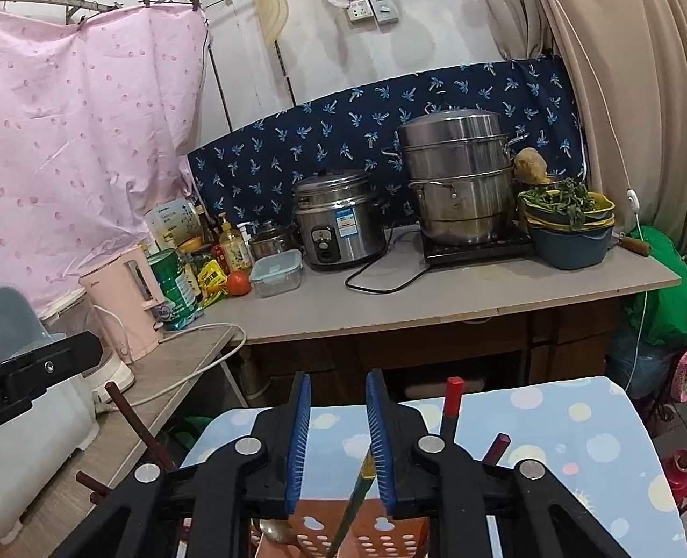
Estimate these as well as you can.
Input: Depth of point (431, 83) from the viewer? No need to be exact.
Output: 92 centimeters or so.
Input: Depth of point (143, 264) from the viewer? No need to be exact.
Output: 67 centimeters or so.
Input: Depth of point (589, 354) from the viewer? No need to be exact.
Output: 70 centimeters or so.
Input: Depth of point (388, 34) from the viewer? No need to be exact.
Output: 97 centimeters or so.
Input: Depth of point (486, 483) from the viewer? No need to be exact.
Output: 6 centimeters or so.
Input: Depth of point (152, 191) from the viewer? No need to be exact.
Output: 102 centimeters or so.
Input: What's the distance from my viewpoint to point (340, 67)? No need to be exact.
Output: Roughly 105 centimeters from the viewpoint.
